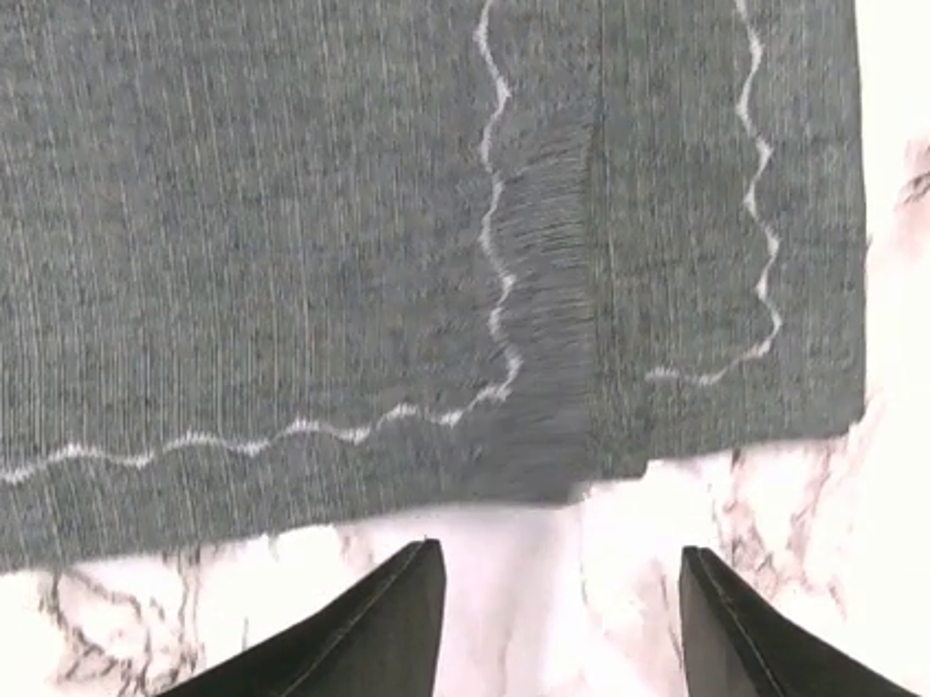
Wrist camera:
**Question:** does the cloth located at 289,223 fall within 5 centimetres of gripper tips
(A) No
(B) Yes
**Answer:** A

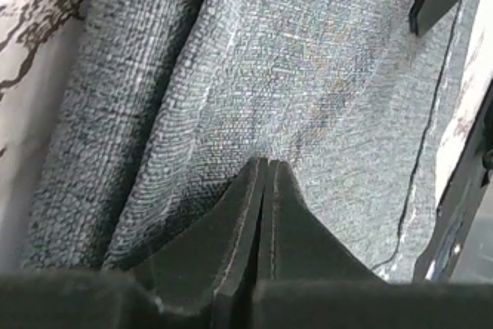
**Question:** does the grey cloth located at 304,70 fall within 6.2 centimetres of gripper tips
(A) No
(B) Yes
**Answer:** B

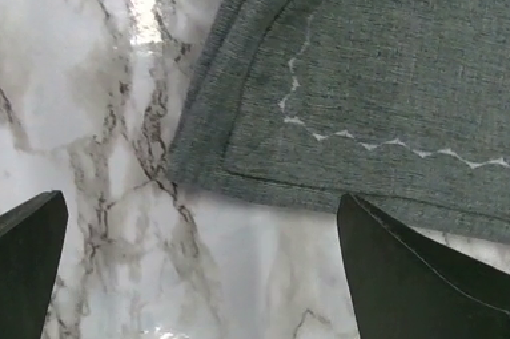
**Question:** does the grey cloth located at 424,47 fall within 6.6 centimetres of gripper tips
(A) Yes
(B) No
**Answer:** B

